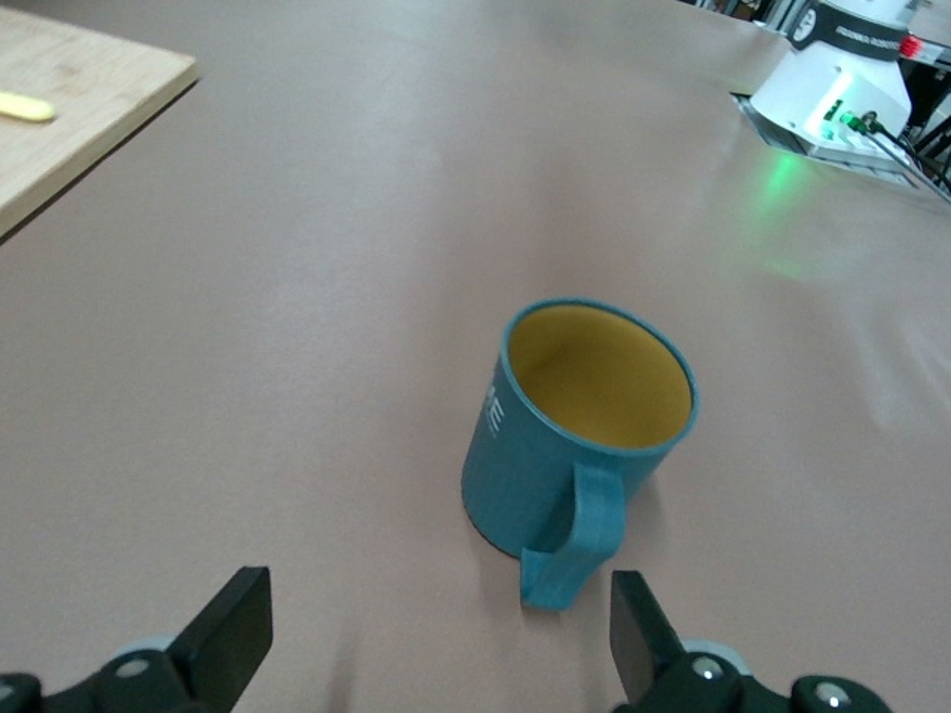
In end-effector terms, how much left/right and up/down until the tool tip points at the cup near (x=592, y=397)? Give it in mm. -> Right 63 mm, then up 36 mm
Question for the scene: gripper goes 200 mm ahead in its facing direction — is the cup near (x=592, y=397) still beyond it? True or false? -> False
